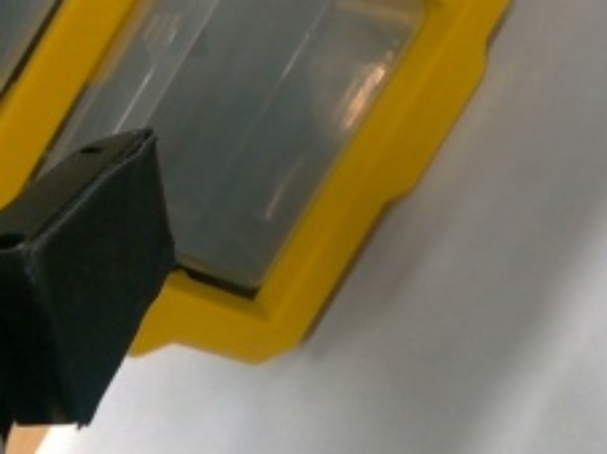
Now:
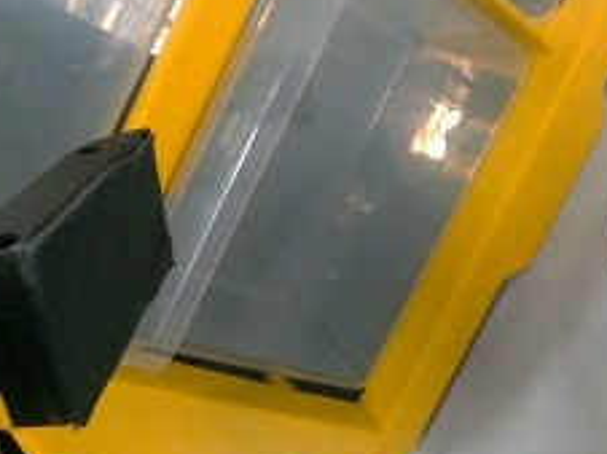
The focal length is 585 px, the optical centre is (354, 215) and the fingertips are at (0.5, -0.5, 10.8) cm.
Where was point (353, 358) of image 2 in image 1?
[250, 261]
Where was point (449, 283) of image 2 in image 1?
[339, 198]
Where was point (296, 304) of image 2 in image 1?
[195, 207]
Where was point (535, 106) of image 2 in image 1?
[425, 51]
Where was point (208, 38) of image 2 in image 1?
out of view
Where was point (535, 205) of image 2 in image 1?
[419, 138]
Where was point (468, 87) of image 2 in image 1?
[369, 29]
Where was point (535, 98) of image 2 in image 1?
[426, 45]
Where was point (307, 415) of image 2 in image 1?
[203, 298]
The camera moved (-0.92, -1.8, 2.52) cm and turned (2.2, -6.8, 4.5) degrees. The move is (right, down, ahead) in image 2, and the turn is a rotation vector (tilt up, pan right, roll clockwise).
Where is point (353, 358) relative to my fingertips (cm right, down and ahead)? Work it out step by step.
Same point in image 1: (250, 261)
Lens distortion: small
Without the rotation = (250, 261) rotated by (-2.2, 6.8, -4.5) degrees = (325, 288)
Shift in y = 288 − 358 = -70 px
Pixels from centre = 288 − 215 = 73 px
Depth = (focal length × move down − pixels from centre × move ahead) ÷ shift = (585 × (-1.8) − 73 × 2.52) ÷ (-70) = (-1053 − 183.96) ÷ (-70) = -1236.96 ÷ (-70) = 17.7 cm
Right of the camera = (x − centre x) × depth ÷ focal length = (353 − 354) × 17.7 ÷ 585 = 0.0 cm
Down from the camera = (y − centre y) × depth ÷ focal length = (358 − 215) × 17.7 ÷ 585 = 4.3 cm
From the fingertips = (right, down, depth) − fingertips = (0.0, 4.3, 17.7) − (0.5, -0.5, 10.8) = (-0.5, 4.8, 6.9) cm
Between the fingers? no
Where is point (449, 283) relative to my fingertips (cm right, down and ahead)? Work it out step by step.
Same point in image 1: (339, 198)
Lens distortion: small
Without the rotation = (339, 198) rotated by (-2.2, 6.8, -4.5) degrees = (408, 219)
Shift in y = 219 − 283 = -64 px
Pixels from centre = 219 − 215 = 4 px
Depth = (focal length × move down − pixels from centre × move ahead) ÷ shift = (585 × (-1.8) − 4 × 2.52) ÷ (-64) = (-1053 − 10.08) ÷ (-64) = -1063.08 ÷ (-64) = 16.6 cm
Right of the camera = (x − centre x) × depth ÷ focal length = (449 − 354) × 16.6 ÷ 585 = 2.7 cm
Down from the camera = (y − centre y) × depth ÷ focal length = (283 − 215) × 16.6 ÷ 585 = 1.9 cm
From the fingertips = (right, down, depth) − fingertips = (2.7, 1.9, 16.6) − (0.5, -0.5, 10.8) = (2.2, 2.4, 5.8) cm
Between the fingers? no
